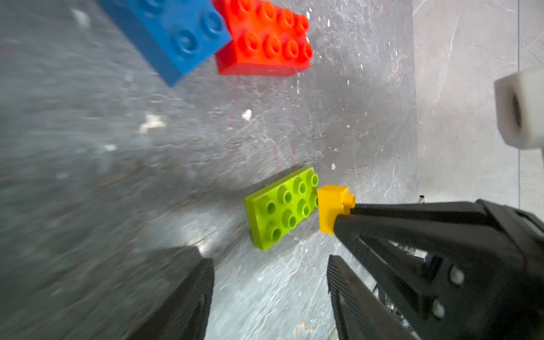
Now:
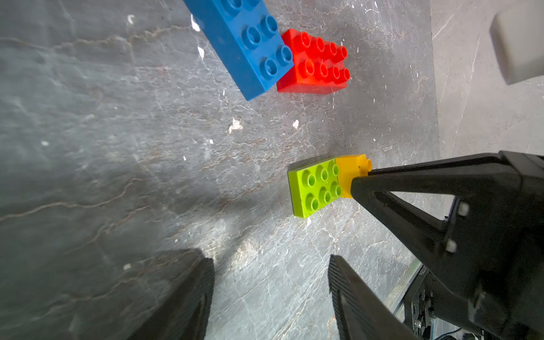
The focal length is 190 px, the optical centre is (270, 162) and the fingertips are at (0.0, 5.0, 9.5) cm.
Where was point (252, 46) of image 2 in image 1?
[153, 8]
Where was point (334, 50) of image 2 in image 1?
[289, 19]
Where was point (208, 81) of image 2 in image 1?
[98, 62]
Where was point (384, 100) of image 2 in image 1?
[360, 82]
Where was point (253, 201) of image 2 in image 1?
[187, 217]
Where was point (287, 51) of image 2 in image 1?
[216, 19]
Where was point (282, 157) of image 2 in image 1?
[229, 158]
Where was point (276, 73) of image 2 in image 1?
[198, 49]
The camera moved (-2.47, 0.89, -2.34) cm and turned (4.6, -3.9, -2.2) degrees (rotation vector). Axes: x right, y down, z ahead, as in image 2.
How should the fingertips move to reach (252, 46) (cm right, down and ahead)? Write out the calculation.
Same point in image 1: (153, 8)
Lens distortion: small
With the camera's turn undone = (153, 8) rotated by (-4.6, 3.9, 2.2) degrees = (181, 33)
Disparity in x = 181 - 252 = -71 px
Pixels from centre = 181 - 270 = -89 px
Depth = (focal length * move right - pixels from centre * move ahead) / disparity = (190 * (-2.47) - (-89) * (-2.34)) / (-71) = (-469.3 - 208.26) / (-71) = -677.56 / (-71) = 9.5 cm
Right of the camera ~ -0.9 cm
Down from the camera ~ -5.5 cm
Offset = (right, down, depth) - fingertips = (-0.9, -5.5, 9.5) - (0.0, 5.0, 9.5) = (-0.9, -10.5, 0.0) cm
Would the fingertips close on that exact spot? no
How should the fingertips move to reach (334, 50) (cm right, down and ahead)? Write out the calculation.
Same point in image 1: (289, 19)
Lens distortion: small
With the camera's turn undone = (289, 19) rotated by (-4.6, 3.9, 2.2) degrees = (306, 41)
Disparity in x = 306 - 334 = -28 px
Pixels from centre = 306 - 270 = 36 px
Depth = (focal length * move right - pixels from centre * move ahead) / disparity = (190 * (-2.47) - 36 * (-2.34)) / (-28) = (-469.3 - (-84.24)) / (-28) = -385.06 / (-28) = 13.8 cm
Right of the camera ~ 4.6 cm
Down from the camera ~ -7.7 cm
Offset = (right, down, depth) - fingertips = (4.6, -7.7, 13.8) - (0.0, 5.0, 9.5) = (4.6, -12.7, 4.3) cm
Would the fingertips close on that exact spot? no
